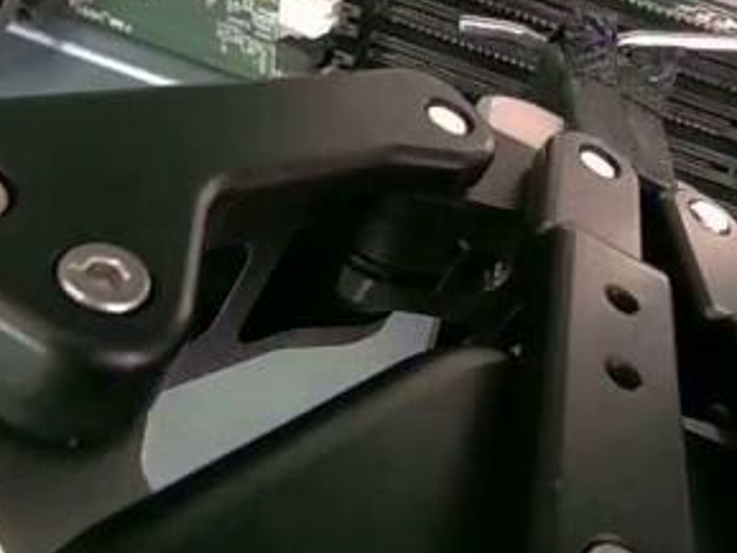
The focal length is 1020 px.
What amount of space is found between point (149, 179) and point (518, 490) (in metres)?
0.039

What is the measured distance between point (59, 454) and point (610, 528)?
3.8 centimetres

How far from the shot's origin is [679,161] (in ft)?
0.595

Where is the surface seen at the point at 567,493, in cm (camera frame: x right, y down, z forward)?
(1.3, 1.4, 6.8)

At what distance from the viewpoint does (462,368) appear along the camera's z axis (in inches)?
3.41

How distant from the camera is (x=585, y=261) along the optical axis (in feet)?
0.307

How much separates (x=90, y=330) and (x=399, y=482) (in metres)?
0.024

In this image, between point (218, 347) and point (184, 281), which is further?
point (218, 347)

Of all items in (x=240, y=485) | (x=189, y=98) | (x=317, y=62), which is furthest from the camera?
(x=317, y=62)

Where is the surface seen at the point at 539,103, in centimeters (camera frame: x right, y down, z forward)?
(2.5, -2.5, 14.5)

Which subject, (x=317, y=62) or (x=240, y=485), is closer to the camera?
(x=240, y=485)

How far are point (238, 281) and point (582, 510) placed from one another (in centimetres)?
4.4

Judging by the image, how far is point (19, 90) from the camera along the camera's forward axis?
0.206 meters

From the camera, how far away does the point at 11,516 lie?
0.070 metres

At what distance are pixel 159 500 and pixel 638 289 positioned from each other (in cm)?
4.8

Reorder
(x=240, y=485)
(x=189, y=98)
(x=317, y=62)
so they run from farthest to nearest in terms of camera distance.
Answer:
(x=317, y=62), (x=189, y=98), (x=240, y=485)

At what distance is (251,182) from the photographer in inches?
3.56

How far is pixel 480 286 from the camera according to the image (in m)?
0.114

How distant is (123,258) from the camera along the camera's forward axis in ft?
0.252

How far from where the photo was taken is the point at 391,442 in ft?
0.253

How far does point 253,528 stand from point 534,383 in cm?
2.5

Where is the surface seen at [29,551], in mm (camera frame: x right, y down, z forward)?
(-21, 17, 69)

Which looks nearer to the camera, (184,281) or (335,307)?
(184,281)
